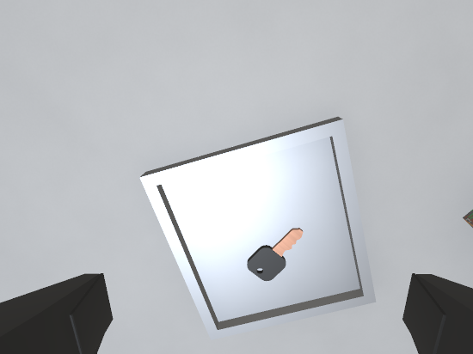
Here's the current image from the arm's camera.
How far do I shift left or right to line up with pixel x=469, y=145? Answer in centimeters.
12 to the right

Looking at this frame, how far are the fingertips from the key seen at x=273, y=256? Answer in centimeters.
11

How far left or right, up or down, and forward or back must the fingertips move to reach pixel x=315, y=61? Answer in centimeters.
3 to the right, 6 up, 11 forward

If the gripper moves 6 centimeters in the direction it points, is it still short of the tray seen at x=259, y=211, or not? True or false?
True

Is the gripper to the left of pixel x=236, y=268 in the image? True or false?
False

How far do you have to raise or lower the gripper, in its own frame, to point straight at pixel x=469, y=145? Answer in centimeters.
2 up

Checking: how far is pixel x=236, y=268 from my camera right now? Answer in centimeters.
21

